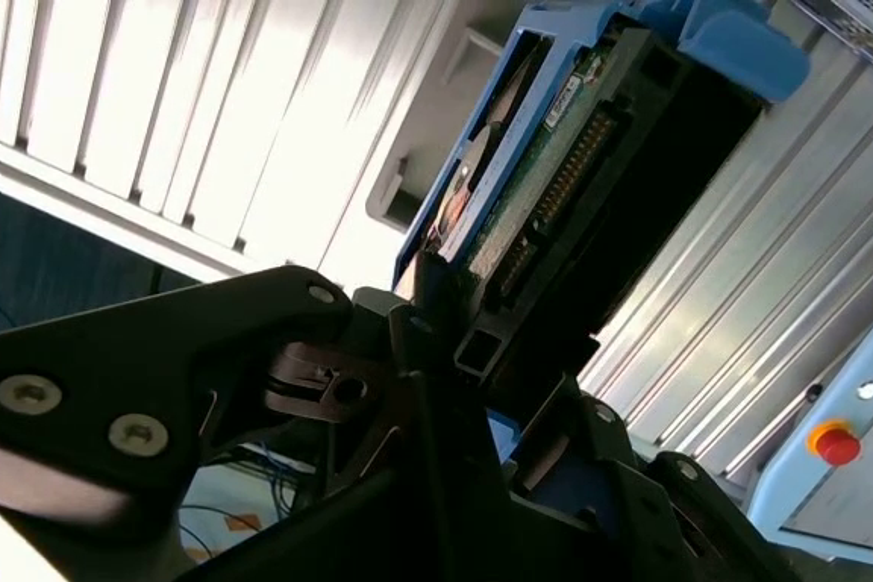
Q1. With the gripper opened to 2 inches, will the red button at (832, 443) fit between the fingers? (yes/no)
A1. yes

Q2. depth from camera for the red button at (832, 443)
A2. roughly 0.474 meters

